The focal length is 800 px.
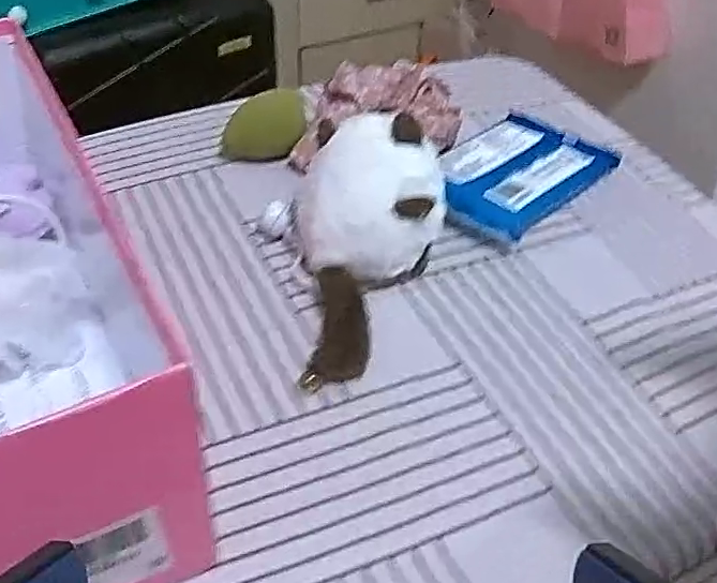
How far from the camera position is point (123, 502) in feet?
0.721

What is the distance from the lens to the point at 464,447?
1.052 feet

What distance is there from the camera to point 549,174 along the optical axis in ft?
1.472

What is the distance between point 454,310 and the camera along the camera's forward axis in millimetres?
382

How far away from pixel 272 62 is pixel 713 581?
0.911m

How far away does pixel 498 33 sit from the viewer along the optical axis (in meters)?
1.324

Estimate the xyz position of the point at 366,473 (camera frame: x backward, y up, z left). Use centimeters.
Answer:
(-30.9, -7.1, -0.3)

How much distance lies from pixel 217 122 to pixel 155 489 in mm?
328

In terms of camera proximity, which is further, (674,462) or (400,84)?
(400,84)

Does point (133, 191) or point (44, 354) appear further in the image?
point (133, 191)

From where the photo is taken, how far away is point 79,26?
91.3cm

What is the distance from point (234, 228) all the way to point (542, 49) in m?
0.972

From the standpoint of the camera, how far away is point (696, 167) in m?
1.042

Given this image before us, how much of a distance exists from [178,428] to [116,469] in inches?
0.83

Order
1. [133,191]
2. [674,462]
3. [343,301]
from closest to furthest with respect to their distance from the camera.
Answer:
[674,462], [343,301], [133,191]

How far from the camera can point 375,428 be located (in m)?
0.326

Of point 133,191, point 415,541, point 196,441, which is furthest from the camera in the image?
point 133,191

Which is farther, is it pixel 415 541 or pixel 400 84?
pixel 400 84

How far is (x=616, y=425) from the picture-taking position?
1.093 ft

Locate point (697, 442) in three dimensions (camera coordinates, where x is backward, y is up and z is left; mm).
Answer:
(-328, -64, -151)

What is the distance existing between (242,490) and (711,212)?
13.23 inches

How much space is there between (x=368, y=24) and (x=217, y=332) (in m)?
1.112

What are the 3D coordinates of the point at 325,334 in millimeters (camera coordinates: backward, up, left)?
(-353, -19, 15)
